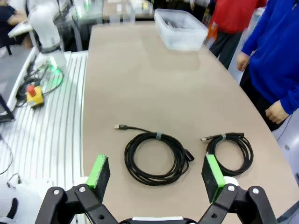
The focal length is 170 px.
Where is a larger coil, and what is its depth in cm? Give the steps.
Location: (156, 157)
Opposite edges: (124, 152), (188, 166)
Span in pixels = sqrt((188 - 124)^2 + (166 - 152)^2) = 66 px
True span ≈ 16.1 cm
Depth = focal length * true span / span in pixels = 170 * 16.1 / 66 = 41.5 cm
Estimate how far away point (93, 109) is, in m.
0.50
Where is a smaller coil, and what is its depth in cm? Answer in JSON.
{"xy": [231, 148], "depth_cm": 43.9}
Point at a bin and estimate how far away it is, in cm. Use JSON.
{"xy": [179, 32], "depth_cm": 66.8}
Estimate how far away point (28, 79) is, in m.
0.76
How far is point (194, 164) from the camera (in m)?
0.40
